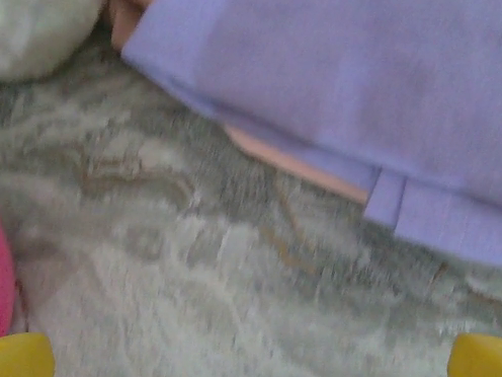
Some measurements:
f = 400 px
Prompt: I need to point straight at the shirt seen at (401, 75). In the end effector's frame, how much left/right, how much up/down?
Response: right: 5.5 cm; up: 5.3 cm

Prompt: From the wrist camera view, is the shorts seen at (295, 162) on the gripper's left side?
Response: no

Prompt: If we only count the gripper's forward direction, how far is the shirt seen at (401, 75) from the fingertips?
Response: about 8.3 cm

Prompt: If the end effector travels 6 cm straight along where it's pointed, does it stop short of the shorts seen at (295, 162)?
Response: yes

